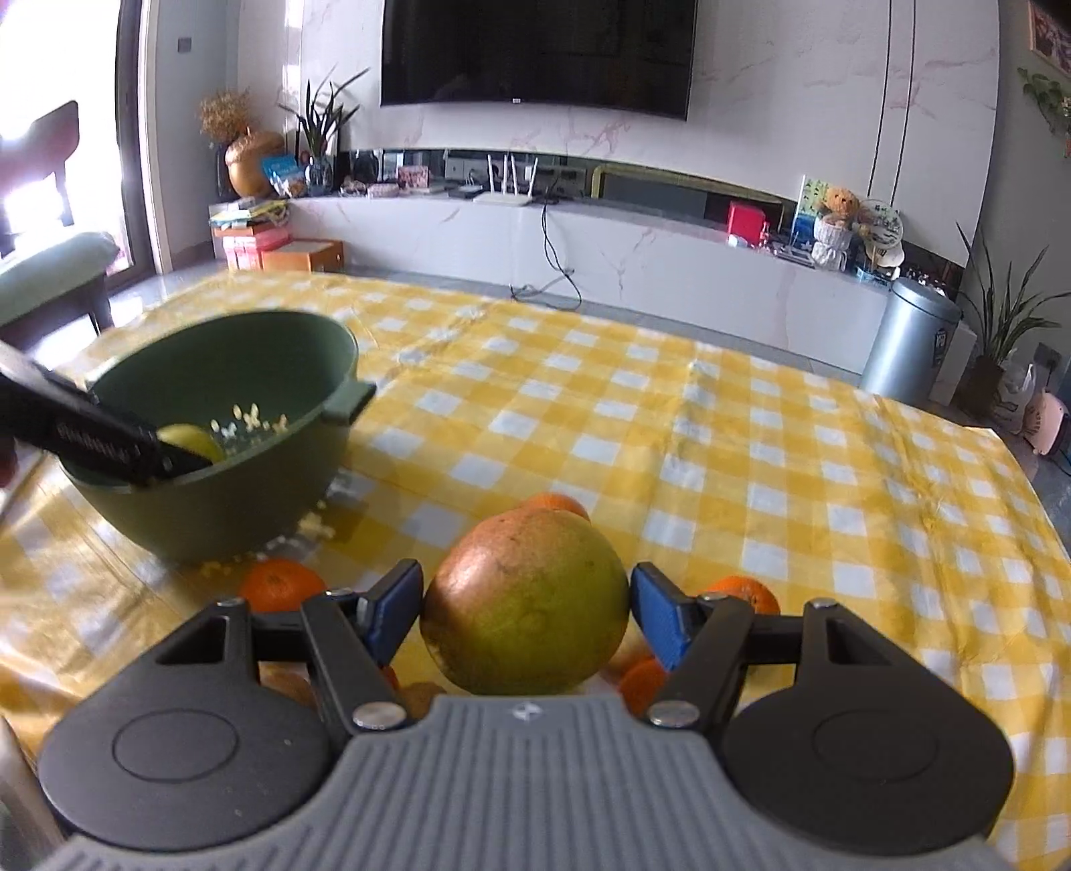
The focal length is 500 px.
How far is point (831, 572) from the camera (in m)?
0.26
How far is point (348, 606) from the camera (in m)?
0.10
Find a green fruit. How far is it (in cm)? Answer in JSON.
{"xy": [526, 606], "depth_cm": 11.9}
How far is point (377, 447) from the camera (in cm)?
33.3
